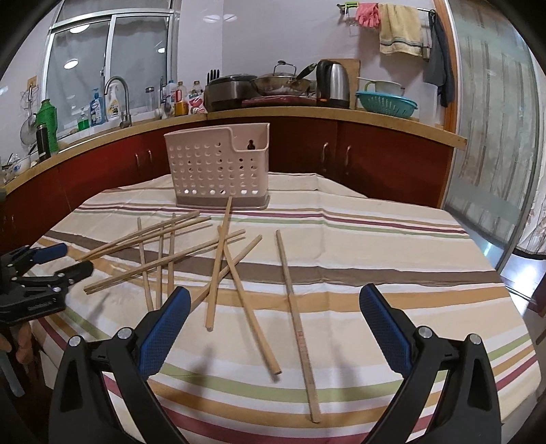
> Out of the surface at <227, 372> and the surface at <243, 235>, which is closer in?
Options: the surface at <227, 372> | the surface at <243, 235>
the surface at <227, 372>
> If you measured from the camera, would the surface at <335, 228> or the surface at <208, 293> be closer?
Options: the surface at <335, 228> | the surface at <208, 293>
the surface at <208, 293>
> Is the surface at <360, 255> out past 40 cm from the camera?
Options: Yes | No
No
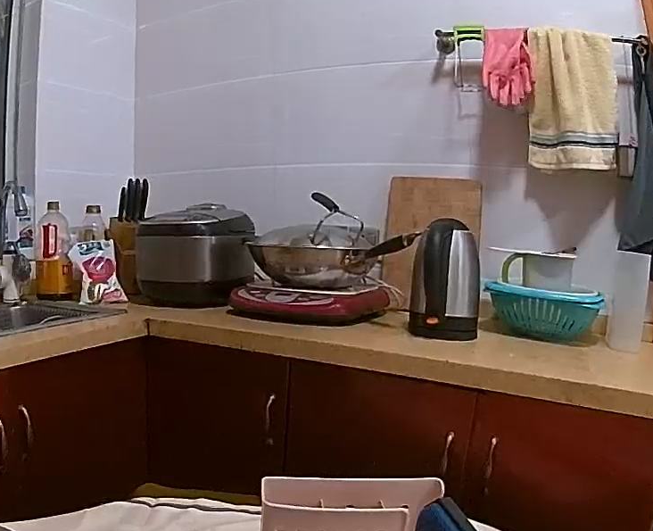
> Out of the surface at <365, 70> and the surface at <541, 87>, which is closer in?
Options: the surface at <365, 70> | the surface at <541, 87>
the surface at <541, 87>
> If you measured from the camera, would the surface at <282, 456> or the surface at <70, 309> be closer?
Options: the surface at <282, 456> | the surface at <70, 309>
the surface at <282, 456>
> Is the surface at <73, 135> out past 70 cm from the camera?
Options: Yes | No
Yes
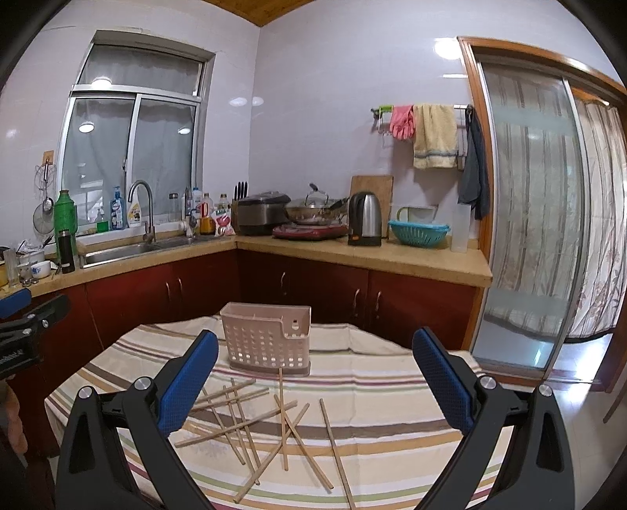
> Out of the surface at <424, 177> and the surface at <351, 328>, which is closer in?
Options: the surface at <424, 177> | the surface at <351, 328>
the surface at <351, 328>
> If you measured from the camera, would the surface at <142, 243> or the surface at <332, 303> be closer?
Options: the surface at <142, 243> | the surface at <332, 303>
the surface at <332, 303>
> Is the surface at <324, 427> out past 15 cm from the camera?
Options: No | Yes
Yes
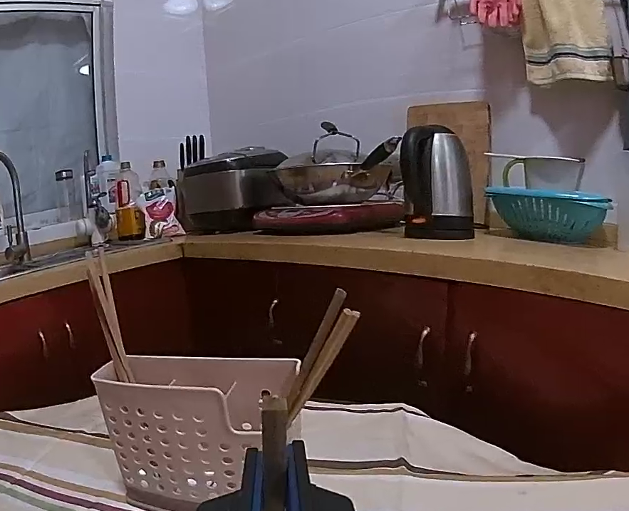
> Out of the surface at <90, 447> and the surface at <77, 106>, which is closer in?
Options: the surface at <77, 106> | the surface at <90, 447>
the surface at <90, 447>
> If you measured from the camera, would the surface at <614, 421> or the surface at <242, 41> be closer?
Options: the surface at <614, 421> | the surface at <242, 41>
the surface at <614, 421>
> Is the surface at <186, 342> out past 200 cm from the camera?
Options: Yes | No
No
